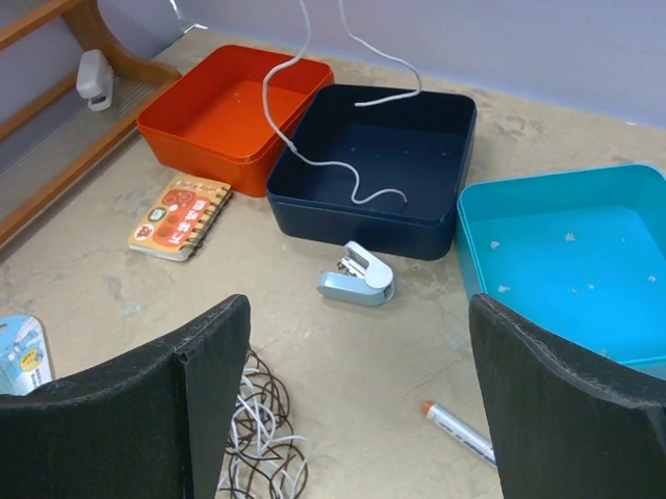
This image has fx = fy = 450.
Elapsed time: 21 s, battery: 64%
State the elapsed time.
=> The elapsed time is 21 seconds.
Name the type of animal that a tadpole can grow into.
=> A frog or toad
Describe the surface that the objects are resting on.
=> A beige, speckled tabletop
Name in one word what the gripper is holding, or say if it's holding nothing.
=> Nothing
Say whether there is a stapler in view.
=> Yes, there is a stapler in view.
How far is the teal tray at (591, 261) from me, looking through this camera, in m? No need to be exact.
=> About 0.40 m from the camera.
